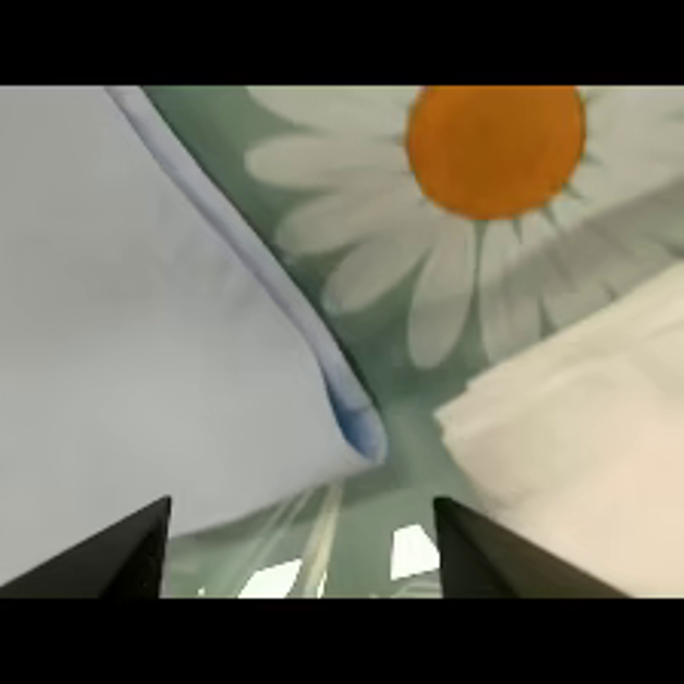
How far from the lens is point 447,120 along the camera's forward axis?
6.72 inches

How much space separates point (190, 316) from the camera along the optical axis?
9.00 inches

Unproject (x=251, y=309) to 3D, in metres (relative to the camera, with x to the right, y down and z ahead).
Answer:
(-0.014, -0.022, 0.218)

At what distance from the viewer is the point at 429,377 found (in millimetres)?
204

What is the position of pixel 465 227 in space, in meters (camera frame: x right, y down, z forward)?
(0.043, -0.039, 0.180)

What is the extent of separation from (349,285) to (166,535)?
0.283 ft

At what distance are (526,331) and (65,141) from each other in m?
0.151

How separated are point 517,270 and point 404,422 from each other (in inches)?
2.32

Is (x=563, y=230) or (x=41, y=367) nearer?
(x=563, y=230)

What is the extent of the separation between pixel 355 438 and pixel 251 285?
0.058m

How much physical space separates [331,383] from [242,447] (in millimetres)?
45

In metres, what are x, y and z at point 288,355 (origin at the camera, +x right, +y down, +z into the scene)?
(-0.003, -0.008, 0.220)

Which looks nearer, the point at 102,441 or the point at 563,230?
the point at 563,230

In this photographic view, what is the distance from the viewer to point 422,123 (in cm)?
17.3

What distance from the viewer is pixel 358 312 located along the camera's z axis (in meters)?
0.204

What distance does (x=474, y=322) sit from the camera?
0.191 meters

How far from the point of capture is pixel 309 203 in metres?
0.194

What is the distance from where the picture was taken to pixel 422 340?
19.9 centimetres

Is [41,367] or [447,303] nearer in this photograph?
[447,303]

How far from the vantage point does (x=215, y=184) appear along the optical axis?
204 millimetres

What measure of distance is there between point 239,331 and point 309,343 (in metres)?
0.024
